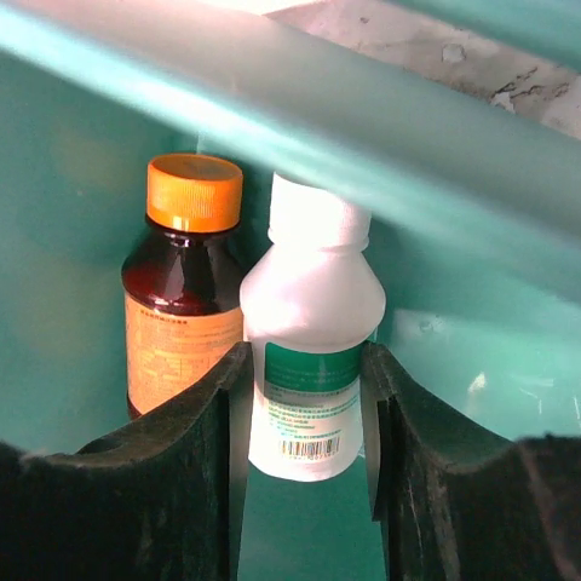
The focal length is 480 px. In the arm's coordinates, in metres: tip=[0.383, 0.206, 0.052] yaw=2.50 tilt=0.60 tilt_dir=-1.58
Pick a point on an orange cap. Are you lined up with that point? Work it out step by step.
Orange cap: pixel (194, 196)
Spot straight below the gripper: (309, 351)
Error right in the picture ≈ -0.035 m
Error up in the picture ≈ 0.046 m
Picture right, in the arm's axes = (cos(yaw), sin(yaw)) = (cos(2.50), sin(2.50)) = (-0.801, 0.598)
Picture up, in the arm's axes = (-sin(yaw), cos(yaw)) = (-0.598, -0.801)
Move = error right * picture right + error up * picture up = -0.035 * (-0.801, 0.598) + 0.046 * (-0.598, -0.801) = (0.001, -0.058) m
Goal = tip + move = (0.383, 0.206) + (0.001, -0.058) = (0.384, 0.148) m
Length of the move = sqrt(0.001^2 + (-0.058)^2) = 0.058 m
Lined up (within 0.02 m)? 0.058 >= 0.02, so no
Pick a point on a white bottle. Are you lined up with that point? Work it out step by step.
White bottle: pixel (305, 303)
Spot straight below the gripper: (309, 351)
Error right in the picture ≈ 0.003 m
Error up in the picture ≈ 0.020 m
Picture right, in the arm's axes = (cos(yaw), sin(yaw)) = (cos(2.50), sin(2.50)) = (-0.801, 0.598)
Picture up, in the arm's axes = (-sin(yaw), cos(yaw)) = (-0.598, -0.801)
Move = error right * picture right + error up * picture up = 0.003 * (-0.801, 0.598) + 0.020 * (-0.598, -0.801) = (-0.014, -0.014) m
Goal = tip + move = (0.383, 0.206) + (-0.014, -0.014) = (0.369, 0.192) m
Length of the move = sqrt((-0.014)^2 + (-0.014)^2) = 0.01980 m
Lined up (within 0.02 m)? 0.01980 < 0.02, so yes
